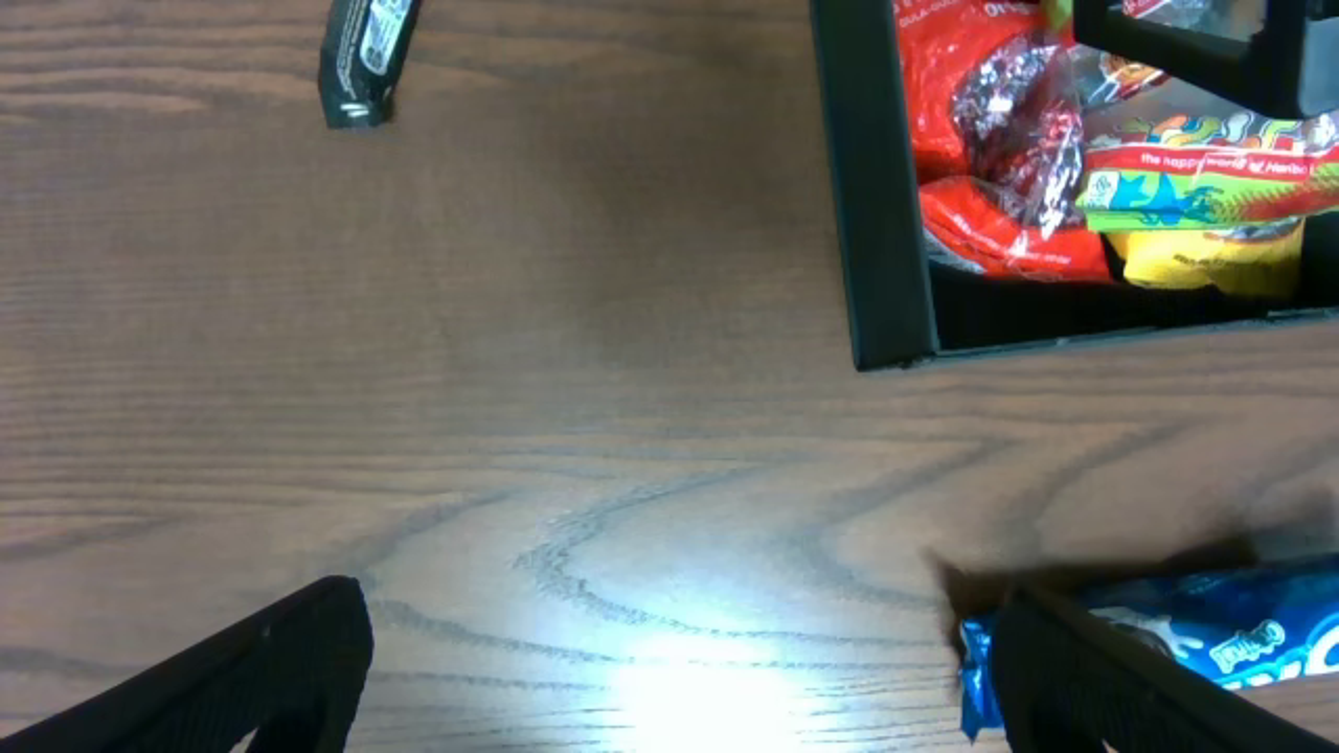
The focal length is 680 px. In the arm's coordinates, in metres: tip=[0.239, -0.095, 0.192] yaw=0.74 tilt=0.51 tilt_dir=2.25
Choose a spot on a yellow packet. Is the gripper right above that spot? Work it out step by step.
Yellow packet: at (1243, 260)
Where the gripper would land: (655, 481)
Offset right in the picture ≈ 0.224 m
Offset up in the picture ≈ 0.091 m
Picture right, in the arm's axes = (cos(yaw), sin(yaw)) = (cos(0.74), sin(0.74)) = (0.738, 0.674)
Picture up, in the arm's axes = (-sin(yaw), cos(yaw)) = (-0.674, 0.738)
Move = offset right · picture right + offset up · picture up = 0.224 · (0.738, 0.674) + 0.091 · (-0.674, 0.738) = (0.104, 0.218) m
Target = tip + move = (0.239, -0.095) + (0.104, 0.218) = (0.343, 0.123) m
Distance to move = √(0.104² + 0.218²) = 0.242 m
Lined up (within 0.02 m)? 0.242 ≥ 0.02, so no
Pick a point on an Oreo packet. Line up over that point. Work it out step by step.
Oreo packet: at (360, 86)
Where the gripper would land: (655, 481)
Offset right in the picture ≈ -0.126 m
Offset up in the picture ≈ 0.163 m
Picture right, in the arm's axes = (cos(yaw), sin(yaw)) = (cos(0.74), sin(0.74)) = (0.738, 0.674)
Picture up, in the arm's axes = (-sin(yaw), cos(yaw)) = (-0.674, 0.738)
Move = offset right · picture right + offset up · picture up = -0.126 · (0.738, 0.674) + 0.163 · (-0.674, 0.738) = (-0.203, 0.035) m
Target = tip + move = (0.239, -0.095) + (-0.203, 0.035) = (0.036, -0.060) m
Distance to move = √((-0.203)² + 0.035²) = 0.206 m
Lined up to begin with (within 0.02 m)? 0.206 ≥ 0.02, so no
